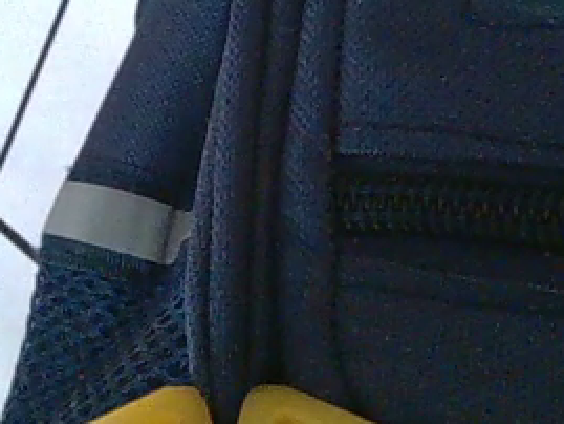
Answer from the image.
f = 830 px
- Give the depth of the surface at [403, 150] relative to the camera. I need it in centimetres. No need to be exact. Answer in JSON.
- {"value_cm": 9}
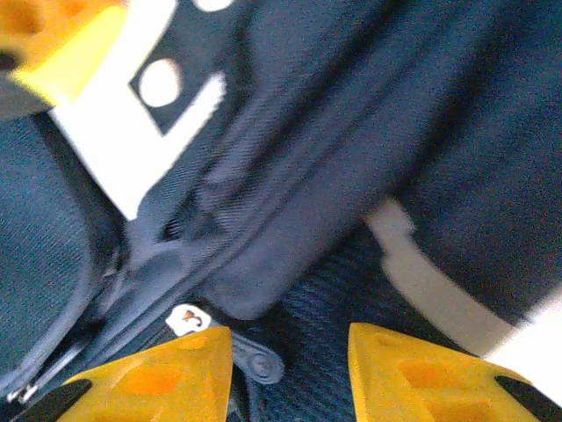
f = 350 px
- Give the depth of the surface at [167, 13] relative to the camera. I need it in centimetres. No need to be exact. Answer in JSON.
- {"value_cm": 10}
